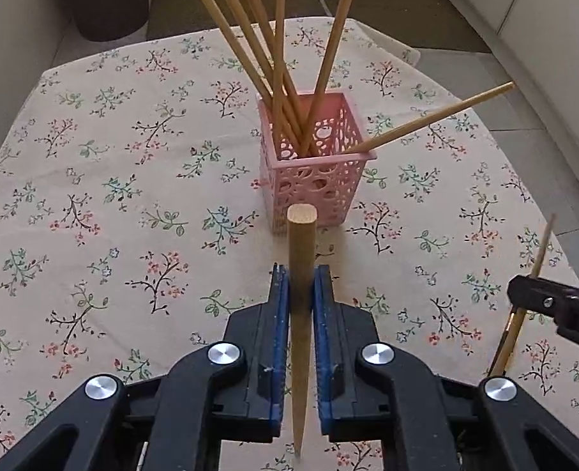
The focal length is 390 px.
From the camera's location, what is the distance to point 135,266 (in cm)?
32.4

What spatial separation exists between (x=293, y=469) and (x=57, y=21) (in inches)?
42.61

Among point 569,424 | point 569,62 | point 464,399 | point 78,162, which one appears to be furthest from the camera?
point 569,62

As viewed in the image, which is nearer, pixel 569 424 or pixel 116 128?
pixel 569 424

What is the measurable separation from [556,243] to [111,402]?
0.456 m

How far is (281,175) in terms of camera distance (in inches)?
10.85

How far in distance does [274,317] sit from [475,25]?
51.45 inches

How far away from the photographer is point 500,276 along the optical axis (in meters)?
0.353

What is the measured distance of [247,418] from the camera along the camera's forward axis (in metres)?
0.072

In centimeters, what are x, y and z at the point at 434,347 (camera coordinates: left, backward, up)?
(-12.3, -31.6, -10.0)

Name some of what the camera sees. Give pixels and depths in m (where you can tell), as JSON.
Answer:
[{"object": "floral cloth", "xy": [113, 211], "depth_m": 0.345}, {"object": "pink perforated basket", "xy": [314, 160], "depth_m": 0.268}, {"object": "wooden chopstick", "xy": [302, 250]}]

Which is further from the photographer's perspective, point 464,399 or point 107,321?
point 107,321

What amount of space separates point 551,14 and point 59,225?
107.4 cm

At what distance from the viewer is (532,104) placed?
0.893 metres

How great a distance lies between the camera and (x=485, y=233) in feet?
1.231

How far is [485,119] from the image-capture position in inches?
33.37

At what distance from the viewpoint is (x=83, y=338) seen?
0.288m

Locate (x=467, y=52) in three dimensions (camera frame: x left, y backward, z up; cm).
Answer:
(-52.6, -98.2, 52.4)
